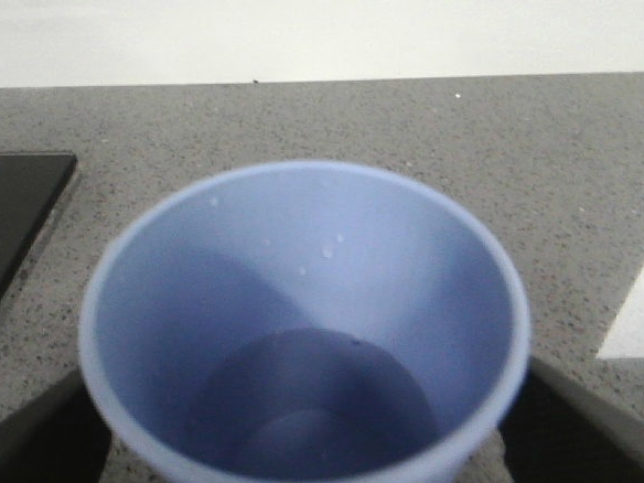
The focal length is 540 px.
How far from the tips of my gripper is the pale blue ribbed cup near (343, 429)? Report lengths in mm. 55 mm.
